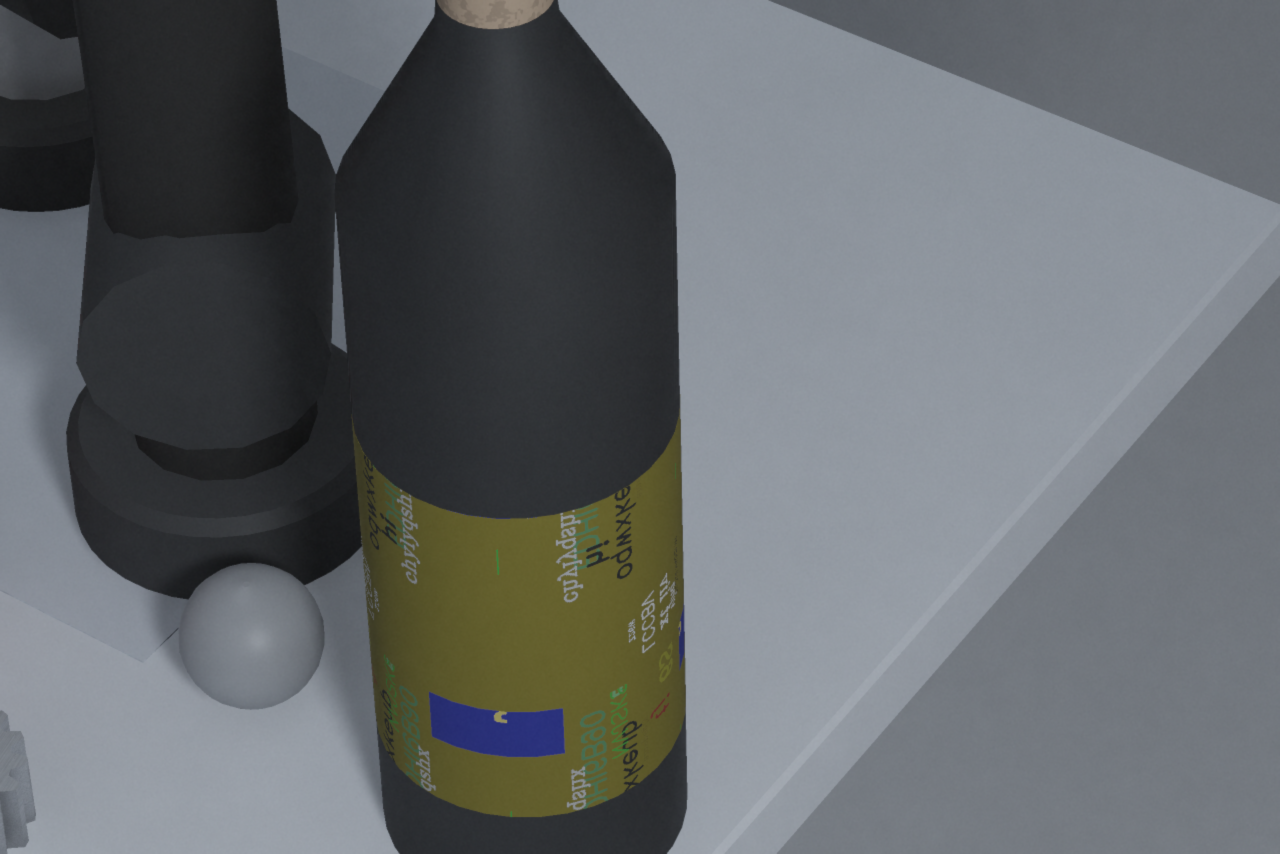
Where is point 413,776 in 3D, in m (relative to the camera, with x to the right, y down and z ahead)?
(-0.063, 0.097, 1.406)

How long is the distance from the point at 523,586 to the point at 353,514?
0.618 feet

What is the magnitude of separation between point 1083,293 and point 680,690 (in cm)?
26.8

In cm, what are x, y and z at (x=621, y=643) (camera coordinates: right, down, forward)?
(-0.5, 5.9, 136.3)

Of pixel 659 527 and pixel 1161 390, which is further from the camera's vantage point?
pixel 1161 390

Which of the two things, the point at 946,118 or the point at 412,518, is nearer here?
the point at 412,518

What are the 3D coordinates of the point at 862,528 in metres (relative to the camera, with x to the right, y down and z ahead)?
(0.068, 0.031, 1.535)

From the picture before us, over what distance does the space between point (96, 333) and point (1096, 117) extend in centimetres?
141.5

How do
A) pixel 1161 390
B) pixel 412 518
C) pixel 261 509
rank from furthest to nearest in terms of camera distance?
pixel 1161 390
pixel 261 509
pixel 412 518

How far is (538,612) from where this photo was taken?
1342 millimetres

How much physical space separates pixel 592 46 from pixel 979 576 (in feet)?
0.91

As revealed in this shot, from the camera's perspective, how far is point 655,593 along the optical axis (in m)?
1.36

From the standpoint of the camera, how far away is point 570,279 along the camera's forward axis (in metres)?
1.27

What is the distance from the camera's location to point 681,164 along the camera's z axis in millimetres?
1662

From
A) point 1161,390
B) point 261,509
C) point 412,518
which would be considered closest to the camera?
point 412,518

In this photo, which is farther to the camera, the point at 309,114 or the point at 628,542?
the point at 309,114

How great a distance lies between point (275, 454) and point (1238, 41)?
142.6 centimetres

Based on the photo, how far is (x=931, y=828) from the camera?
2409mm

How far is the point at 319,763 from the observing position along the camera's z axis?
1468mm

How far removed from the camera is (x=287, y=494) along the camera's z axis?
1.50 meters

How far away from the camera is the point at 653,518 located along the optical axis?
1.34m

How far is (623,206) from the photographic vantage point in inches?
50.12

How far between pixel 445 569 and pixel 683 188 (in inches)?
13.53
